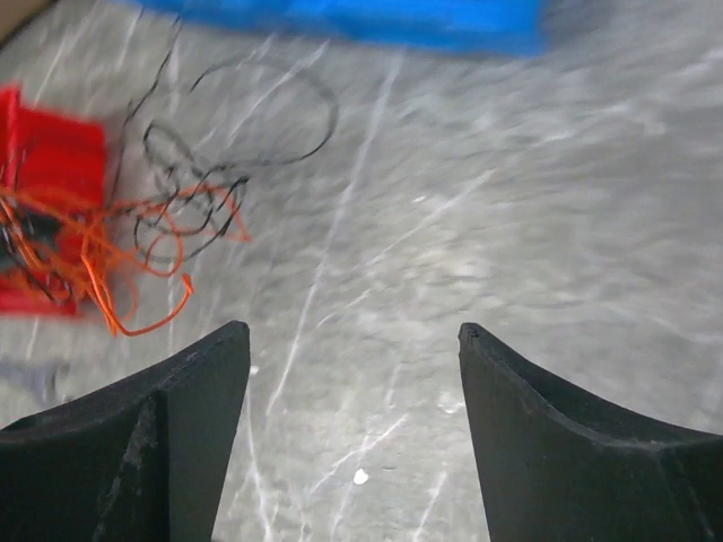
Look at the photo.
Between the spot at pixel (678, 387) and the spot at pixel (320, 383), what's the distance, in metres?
0.208 metres
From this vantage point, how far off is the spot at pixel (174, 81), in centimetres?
39.8 centimetres from the camera.
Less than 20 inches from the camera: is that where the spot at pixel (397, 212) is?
yes
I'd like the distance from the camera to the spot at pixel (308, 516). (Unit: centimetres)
Around 33.6 centimetres.
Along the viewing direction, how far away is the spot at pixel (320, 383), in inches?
Close to 13.1 inches.
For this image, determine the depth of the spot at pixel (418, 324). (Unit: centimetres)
Somewhere near 30.1 centimetres.
